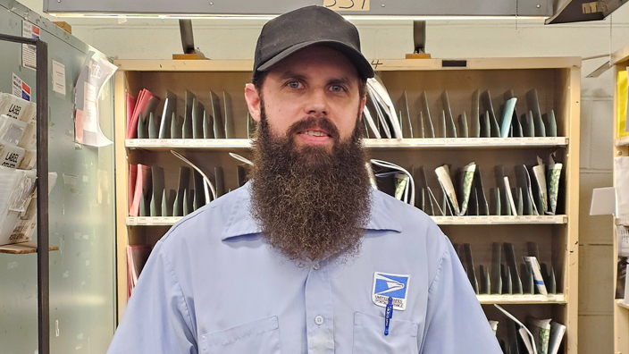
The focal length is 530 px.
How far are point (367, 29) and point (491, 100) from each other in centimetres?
80

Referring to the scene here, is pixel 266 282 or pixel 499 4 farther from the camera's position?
pixel 499 4

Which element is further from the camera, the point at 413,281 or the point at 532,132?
the point at 532,132

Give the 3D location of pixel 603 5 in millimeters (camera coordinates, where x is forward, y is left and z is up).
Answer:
(1923, -1041, 616)

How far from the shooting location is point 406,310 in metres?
1.10

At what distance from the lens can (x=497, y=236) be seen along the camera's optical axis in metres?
2.85

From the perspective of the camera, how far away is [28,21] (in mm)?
1862

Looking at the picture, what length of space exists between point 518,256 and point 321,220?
1.95 meters

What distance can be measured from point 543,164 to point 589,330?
3.39 ft

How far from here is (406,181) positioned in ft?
8.40

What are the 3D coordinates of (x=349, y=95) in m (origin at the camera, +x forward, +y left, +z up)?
(1.15, -0.08, 0.18)

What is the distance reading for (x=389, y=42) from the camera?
3.04m

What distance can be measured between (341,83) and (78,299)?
66.1 inches

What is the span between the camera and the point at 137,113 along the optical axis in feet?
8.44

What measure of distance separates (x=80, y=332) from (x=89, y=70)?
3.65ft

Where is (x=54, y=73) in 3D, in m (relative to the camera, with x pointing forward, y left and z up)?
(2.05, 1.00, 0.40)

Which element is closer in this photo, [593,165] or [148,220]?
[148,220]

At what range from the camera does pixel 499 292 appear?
2561 mm

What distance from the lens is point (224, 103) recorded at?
266cm

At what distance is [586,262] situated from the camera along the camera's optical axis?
2.96 meters

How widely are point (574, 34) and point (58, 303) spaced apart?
2.93m

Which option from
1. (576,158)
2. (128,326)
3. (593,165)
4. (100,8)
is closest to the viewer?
(128,326)

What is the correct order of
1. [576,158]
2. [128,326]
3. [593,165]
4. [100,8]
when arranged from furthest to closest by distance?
[593,165]
[576,158]
[100,8]
[128,326]
